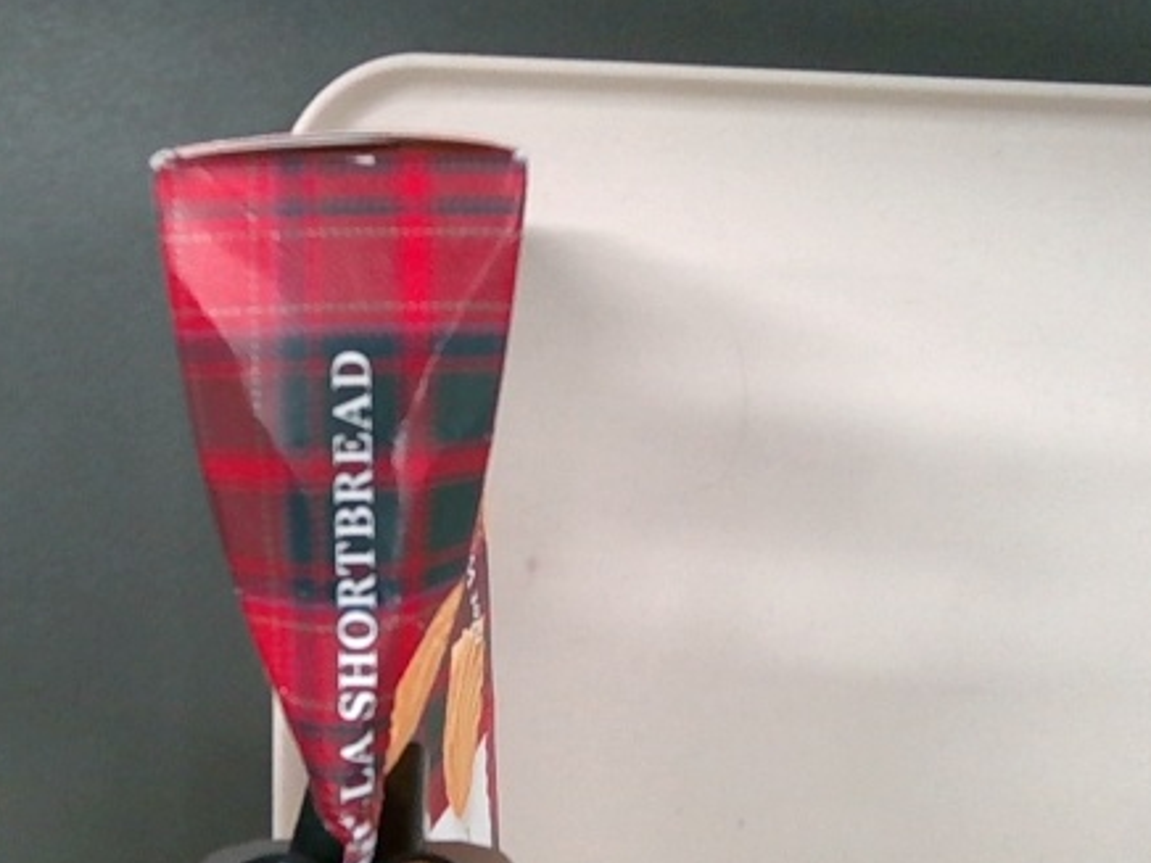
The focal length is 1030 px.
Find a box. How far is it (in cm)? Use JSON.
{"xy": [352, 476], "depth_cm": 11.4}
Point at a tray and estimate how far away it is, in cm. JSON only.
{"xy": [851, 552], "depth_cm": 27.8}
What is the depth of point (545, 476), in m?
0.27
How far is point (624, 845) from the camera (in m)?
0.29
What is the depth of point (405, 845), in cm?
12.8
